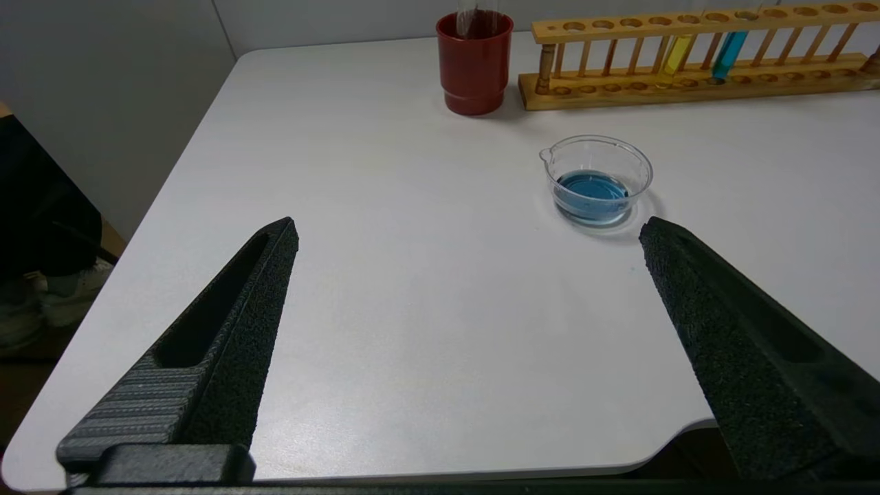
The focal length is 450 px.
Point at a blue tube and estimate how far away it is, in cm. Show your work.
Pixel: (734, 40)
Opposite edges: (718, 77), (738, 31)
Span in the image = √((738 − 718)² + (77 − 31)²) = 50 px
True span ≈ 5.3 cm
Depth = focal length × true span ÷ span in the image = 450 × 5.3 ÷ 50 = 47.7 cm
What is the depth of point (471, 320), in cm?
32.5
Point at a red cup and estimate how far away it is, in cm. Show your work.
Pixel: (475, 59)
Opposite edges: (440, 66), (509, 60)
Span in the image = √((509 − 440)² + (66 − 60)²) = 69 px
True span ≈ 7.4 cm
Depth = focal length × true span ÷ span in the image = 450 × 7.4 ÷ 69 = 48.3 cm
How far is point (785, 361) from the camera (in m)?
0.074
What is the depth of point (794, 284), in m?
0.327
